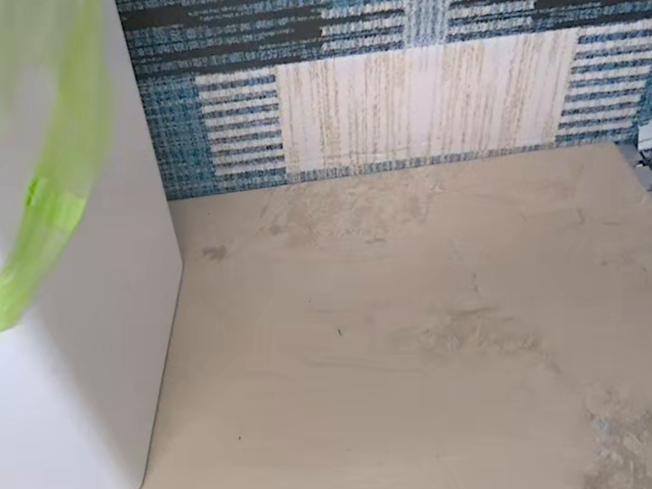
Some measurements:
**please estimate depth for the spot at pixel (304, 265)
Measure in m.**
Roughly 0.504 meters

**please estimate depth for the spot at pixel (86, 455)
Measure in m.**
Roughly 0.335 meters

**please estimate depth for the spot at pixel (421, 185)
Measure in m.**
Roughly 0.558 meters

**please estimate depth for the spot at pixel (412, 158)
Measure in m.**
Roughly 0.591 meters

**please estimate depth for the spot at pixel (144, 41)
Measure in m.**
Roughly 0.479 meters

